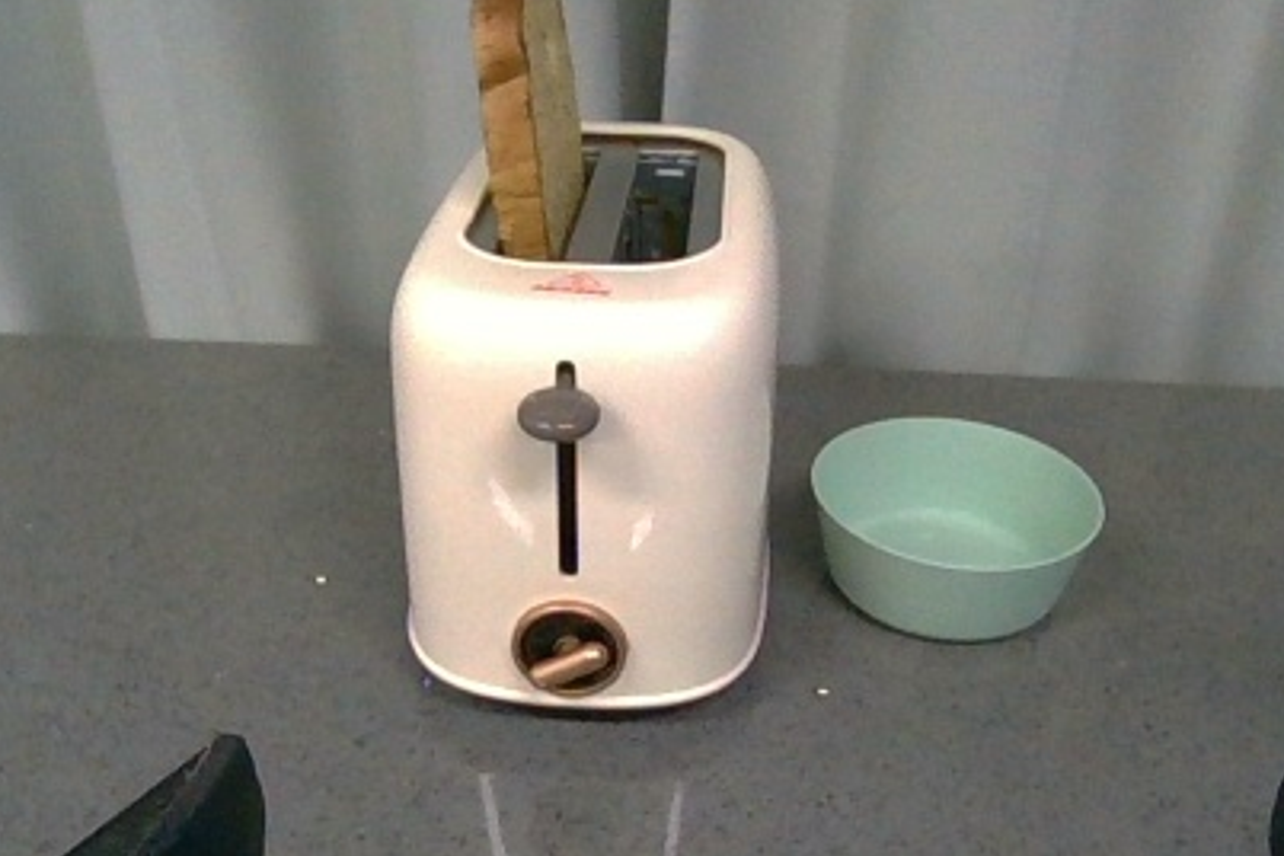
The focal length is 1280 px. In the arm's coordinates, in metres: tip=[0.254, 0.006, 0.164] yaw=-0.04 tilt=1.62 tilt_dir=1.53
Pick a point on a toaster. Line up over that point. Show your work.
Toaster: pixel (586, 394)
Going straight down, the gripper lands: below the image
Offset right in the image ≈ -0.022 m
Offset up in the image ≈ 0.272 m
Image right, in the arm's axes = (cos(yaw), sin(yaw)) = (cos(-0.04), sin(-0.04)) = (0.999, -0.040)
Image up, in the arm's axes = (-sin(yaw), cos(yaw)) = (0.040, 0.999)
Move = offset right × image right + offset up × image up = -0.022 × (0.999, -0.040) + 0.272 × (0.040, 0.999) = (-0.011, 0.273) m
Goal = tip + move = (0.254, 0.006) + (-0.011, 0.273) = (0.243, 0.279) m
Distance to move = √((-0.011)² + 0.273²) = 0.273 m
Lined up before moving (within 0.02 m)? 0.273 ≥ 0.02, so no
